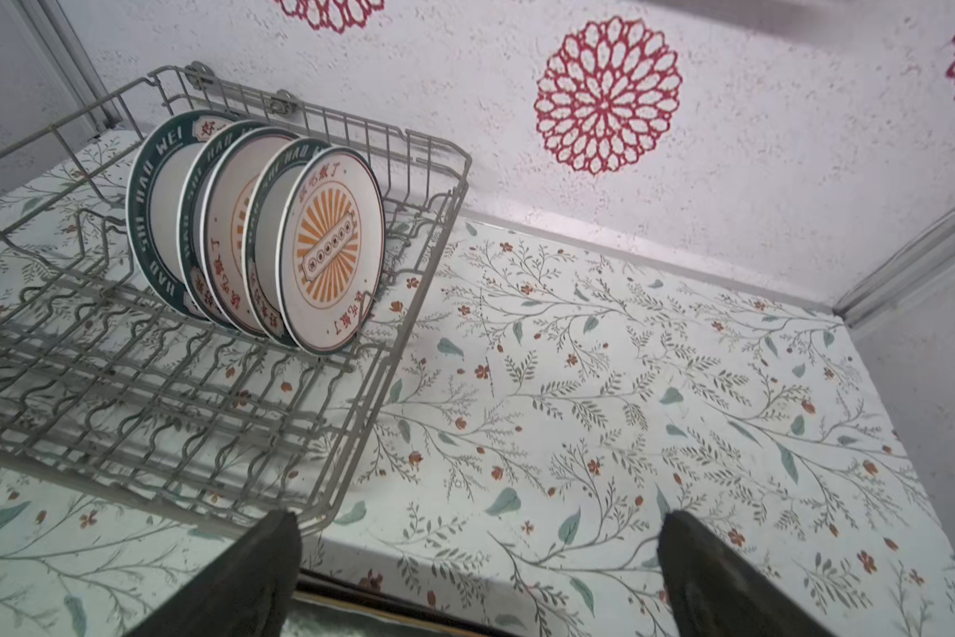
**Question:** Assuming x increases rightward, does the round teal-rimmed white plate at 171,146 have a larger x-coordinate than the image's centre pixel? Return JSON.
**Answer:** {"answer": "no"}

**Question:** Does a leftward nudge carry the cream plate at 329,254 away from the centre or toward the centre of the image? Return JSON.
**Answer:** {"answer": "away from the centre"}

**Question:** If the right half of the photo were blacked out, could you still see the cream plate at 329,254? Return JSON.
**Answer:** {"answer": "yes"}

